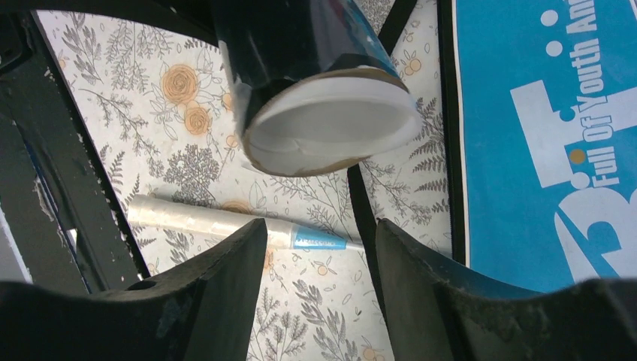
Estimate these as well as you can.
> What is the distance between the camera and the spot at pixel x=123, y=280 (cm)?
That's 33.6 centimetres.
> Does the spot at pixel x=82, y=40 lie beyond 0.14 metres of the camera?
yep
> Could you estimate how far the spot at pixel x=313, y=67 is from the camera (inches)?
It's 4.0 inches away.
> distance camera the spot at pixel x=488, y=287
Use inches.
Close to 2.8 inches.
